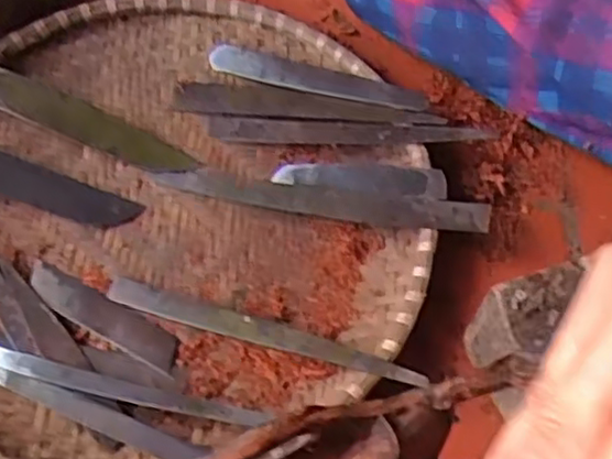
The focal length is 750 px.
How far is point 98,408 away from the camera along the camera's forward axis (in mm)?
422

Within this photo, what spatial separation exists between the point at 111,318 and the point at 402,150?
0.698ft

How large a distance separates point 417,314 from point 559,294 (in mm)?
85

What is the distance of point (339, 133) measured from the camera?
1.668 feet

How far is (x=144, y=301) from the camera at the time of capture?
1.524 feet

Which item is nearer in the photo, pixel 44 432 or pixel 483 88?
pixel 44 432

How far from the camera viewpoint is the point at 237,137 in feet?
1.702

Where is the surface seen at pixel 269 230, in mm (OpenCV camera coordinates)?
(-23, 1, 490)

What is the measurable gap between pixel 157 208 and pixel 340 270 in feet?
0.416

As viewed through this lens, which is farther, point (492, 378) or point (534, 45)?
point (534, 45)

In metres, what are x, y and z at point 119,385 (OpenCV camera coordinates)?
(-0.103, 0.087, 0.431)

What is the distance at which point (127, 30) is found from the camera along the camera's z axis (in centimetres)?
56.3

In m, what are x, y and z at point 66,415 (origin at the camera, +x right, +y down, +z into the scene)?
(-0.129, 0.100, 0.422)

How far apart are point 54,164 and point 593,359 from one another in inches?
16.92

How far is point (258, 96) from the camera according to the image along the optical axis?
53.1 cm

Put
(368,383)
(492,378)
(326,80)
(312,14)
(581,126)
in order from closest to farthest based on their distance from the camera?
(492,378) → (368,383) → (581,126) → (326,80) → (312,14)

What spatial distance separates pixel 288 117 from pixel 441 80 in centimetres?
12.1

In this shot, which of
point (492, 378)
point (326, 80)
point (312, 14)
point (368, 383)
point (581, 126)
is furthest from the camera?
point (312, 14)

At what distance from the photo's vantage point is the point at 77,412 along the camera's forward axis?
1.384 ft

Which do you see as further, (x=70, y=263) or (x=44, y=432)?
(x=70, y=263)

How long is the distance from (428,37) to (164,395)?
289 mm

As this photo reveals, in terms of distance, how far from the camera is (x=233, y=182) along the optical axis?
499 mm

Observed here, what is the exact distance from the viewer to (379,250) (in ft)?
1.575
